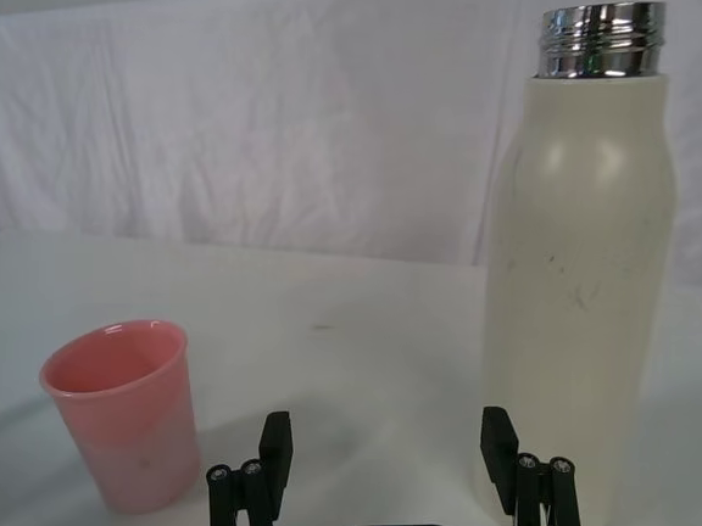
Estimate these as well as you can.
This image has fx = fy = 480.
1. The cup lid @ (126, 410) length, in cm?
Looks like 10.1 centimeters.
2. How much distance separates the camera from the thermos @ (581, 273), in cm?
16.8 centimeters or so.
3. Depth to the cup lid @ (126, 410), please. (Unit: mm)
Roughly 220 millimeters from the viewpoint.
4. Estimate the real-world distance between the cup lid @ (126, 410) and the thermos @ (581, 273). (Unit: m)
That's roughly 0.204 meters.
